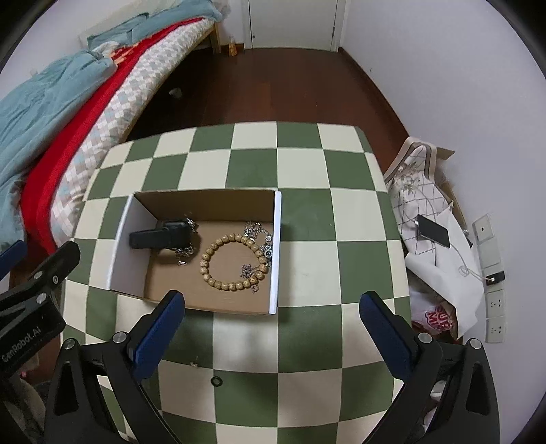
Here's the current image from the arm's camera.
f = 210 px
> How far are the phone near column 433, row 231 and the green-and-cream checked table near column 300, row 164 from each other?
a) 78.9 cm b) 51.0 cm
b
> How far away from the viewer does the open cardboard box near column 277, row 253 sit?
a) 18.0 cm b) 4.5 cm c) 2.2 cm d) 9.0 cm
a
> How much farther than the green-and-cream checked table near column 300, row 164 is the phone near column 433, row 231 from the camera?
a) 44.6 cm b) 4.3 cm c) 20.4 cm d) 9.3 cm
c
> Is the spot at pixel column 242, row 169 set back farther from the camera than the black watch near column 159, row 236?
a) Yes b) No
a
